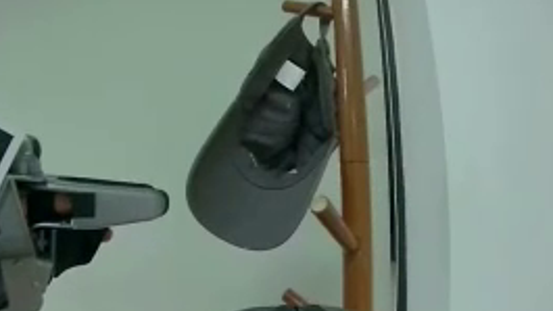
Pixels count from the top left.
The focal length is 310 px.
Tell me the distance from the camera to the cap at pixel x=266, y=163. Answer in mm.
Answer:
Approx. 354 millimeters
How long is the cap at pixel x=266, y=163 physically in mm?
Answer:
Approx. 240 millimeters
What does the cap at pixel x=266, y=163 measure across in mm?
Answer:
Approx. 126 millimeters
